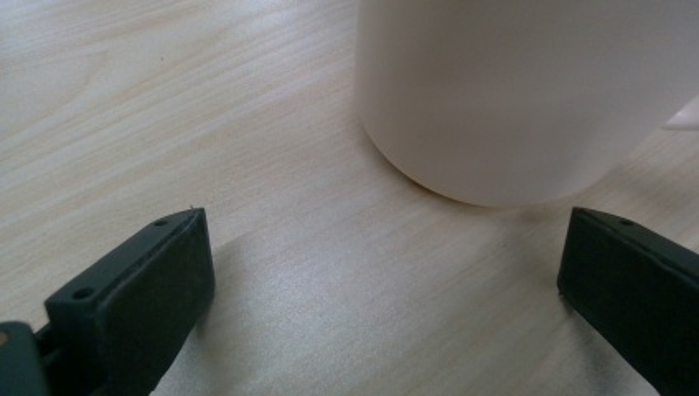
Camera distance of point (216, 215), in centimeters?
Estimated at 10.6 cm.
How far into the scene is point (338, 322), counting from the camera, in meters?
I'd say 0.092 m.
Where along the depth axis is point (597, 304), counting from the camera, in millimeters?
Depth: 76 mm.
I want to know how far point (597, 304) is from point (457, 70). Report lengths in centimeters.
5.8 cm or so.
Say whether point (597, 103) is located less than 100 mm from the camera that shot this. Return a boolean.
True
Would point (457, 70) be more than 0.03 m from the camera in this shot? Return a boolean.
True
